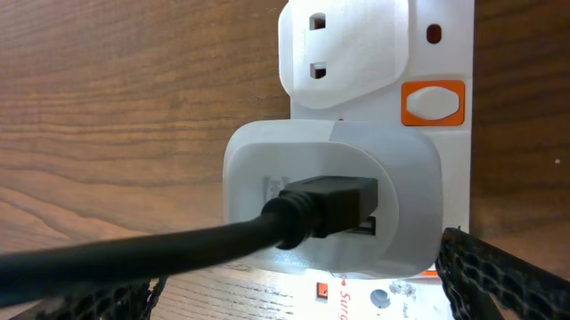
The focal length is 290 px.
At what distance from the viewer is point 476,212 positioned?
0.116 m

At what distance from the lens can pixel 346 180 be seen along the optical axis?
70 mm

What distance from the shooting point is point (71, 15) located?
205 millimetres

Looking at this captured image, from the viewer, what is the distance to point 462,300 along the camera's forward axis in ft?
0.239

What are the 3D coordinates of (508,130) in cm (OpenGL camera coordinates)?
(8.7, 1.1, -11.0)

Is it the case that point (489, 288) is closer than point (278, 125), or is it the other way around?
point (489, 288)

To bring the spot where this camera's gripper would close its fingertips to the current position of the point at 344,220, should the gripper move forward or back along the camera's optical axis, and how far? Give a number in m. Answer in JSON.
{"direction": "back", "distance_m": 0.043}

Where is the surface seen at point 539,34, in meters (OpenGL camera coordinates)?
(0.094, 0.046, -0.105)

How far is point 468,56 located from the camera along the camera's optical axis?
96mm

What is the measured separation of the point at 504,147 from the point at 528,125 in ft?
0.036

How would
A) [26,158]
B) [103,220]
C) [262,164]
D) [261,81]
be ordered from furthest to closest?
[26,158] → [103,220] → [261,81] → [262,164]

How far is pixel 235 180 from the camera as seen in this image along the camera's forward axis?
0.095m

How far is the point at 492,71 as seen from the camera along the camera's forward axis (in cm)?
11.1

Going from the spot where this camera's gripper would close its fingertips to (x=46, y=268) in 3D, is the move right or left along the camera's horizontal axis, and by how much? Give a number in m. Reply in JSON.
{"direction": "left", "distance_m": 0.024}

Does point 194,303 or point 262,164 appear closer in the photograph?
point 262,164

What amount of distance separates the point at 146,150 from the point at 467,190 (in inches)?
6.88

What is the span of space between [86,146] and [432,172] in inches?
8.86

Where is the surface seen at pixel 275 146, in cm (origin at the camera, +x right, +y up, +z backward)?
(-0.2, 0.4, -8.6)

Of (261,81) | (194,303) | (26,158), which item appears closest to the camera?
(261,81)

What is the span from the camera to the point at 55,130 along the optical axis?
0.221 m

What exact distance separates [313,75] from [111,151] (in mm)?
159

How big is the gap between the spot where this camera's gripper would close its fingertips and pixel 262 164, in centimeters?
3.4

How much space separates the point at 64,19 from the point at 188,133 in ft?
0.460

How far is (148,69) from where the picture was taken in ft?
0.592

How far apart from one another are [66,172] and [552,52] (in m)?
0.292

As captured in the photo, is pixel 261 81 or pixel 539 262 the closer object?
pixel 539 262

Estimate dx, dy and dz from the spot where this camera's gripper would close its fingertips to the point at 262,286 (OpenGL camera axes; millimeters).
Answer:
(-11, -35, -63)
